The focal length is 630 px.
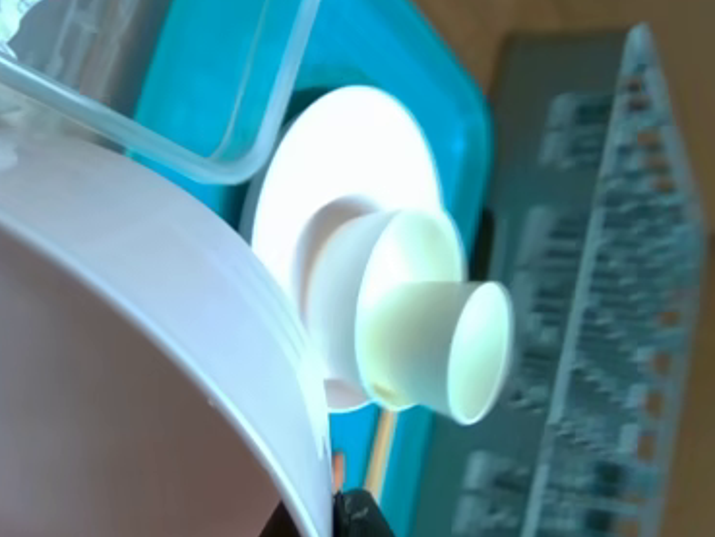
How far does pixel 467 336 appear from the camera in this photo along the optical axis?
0.331 meters

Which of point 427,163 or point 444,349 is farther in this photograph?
point 427,163

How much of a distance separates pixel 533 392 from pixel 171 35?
1.080ft

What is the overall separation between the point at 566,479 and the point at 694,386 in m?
0.469

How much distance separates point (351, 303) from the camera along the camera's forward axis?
0.319 metres

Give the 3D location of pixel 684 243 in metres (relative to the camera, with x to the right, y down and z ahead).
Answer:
(0.443, -0.034, 0.871)

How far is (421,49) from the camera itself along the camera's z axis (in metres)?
0.429

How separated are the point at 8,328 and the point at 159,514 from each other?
5.1cm

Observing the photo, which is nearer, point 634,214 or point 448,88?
point 448,88

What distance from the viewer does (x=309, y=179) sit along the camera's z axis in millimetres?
342

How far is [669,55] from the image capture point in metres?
0.683

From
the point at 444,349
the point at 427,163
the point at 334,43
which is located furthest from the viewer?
the point at 427,163

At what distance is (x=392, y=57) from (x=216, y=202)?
0.177 metres

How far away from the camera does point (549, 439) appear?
0.435 m

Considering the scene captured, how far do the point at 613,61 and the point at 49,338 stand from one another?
1.599 feet

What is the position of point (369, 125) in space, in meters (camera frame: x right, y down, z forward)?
(0.006, -0.083, 0.369)

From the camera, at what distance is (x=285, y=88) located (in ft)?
0.614

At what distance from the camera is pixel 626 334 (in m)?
0.742

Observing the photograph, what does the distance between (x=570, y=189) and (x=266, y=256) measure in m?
0.269

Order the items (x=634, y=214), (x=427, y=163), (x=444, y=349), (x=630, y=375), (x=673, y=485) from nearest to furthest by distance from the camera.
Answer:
(x=444, y=349), (x=427, y=163), (x=634, y=214), (x=630, y=375), (x=673, y=485)

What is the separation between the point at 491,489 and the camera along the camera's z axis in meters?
0.439

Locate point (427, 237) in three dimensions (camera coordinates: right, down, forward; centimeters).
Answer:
(4.0, -1.8, 37.3)

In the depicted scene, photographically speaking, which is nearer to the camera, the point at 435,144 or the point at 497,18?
the point at 435,144
